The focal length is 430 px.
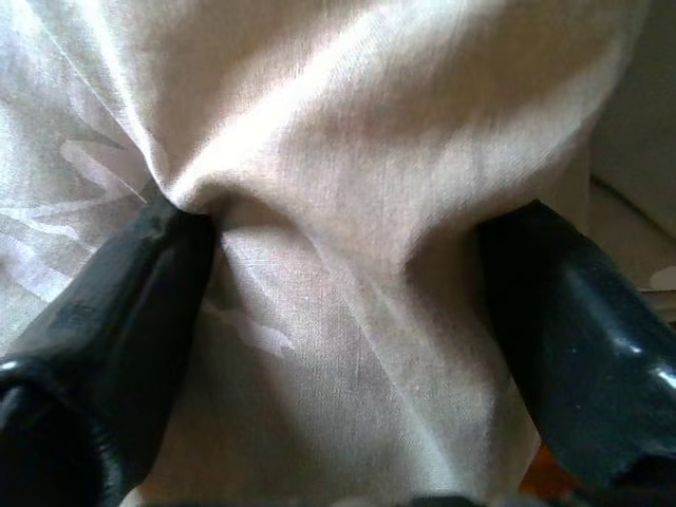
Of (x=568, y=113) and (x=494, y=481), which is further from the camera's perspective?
(x=494, y=481)

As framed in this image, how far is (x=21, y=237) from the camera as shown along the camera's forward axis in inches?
3.34

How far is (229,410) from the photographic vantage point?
0.083 metres

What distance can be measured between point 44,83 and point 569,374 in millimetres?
105

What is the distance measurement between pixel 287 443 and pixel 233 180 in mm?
53

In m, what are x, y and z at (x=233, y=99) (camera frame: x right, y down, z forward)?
(-0.016, -0.024, 0.066)

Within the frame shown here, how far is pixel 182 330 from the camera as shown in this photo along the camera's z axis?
76mm

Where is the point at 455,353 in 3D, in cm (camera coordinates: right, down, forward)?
(2.1, 1.8, 7.3)

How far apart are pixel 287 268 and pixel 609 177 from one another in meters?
0.085

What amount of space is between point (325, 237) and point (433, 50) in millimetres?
31

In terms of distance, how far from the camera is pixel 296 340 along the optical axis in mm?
81

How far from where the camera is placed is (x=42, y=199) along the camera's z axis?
3.29 inches

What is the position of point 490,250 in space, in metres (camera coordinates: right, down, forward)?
(0.027, 0.000, 0.074)

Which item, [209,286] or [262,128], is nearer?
[262,128]

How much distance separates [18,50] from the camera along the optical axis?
7.8 centimetres

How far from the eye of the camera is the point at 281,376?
83 mm

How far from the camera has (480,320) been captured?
0.252 ft

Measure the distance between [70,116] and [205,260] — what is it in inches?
1.51

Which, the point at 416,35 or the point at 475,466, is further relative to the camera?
the point at 475,466

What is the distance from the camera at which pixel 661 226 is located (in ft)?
0.356
